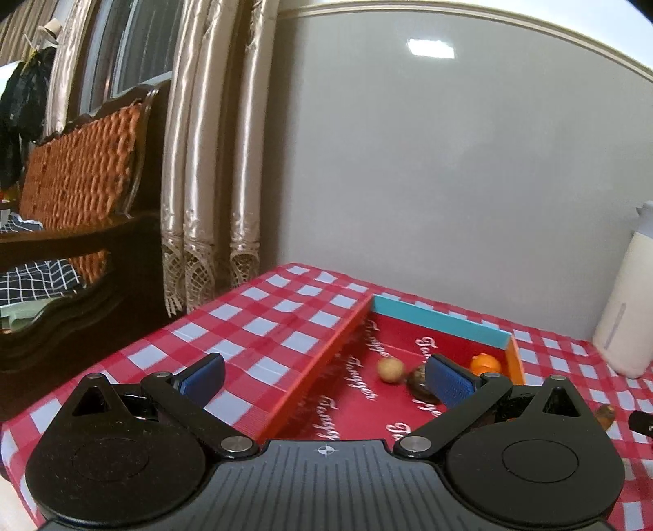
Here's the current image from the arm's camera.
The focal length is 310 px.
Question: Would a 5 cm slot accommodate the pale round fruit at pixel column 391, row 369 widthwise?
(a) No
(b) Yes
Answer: (b) Yes

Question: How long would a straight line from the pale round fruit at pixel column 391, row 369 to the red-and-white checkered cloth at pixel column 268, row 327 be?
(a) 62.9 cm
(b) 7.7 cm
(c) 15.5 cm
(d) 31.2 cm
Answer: (c) 15.5 cm

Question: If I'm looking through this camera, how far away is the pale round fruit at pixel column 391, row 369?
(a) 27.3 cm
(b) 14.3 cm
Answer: (a) 27.3 cm

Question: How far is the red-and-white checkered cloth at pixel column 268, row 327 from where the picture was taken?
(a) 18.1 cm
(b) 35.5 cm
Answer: (b) 35.5 cm

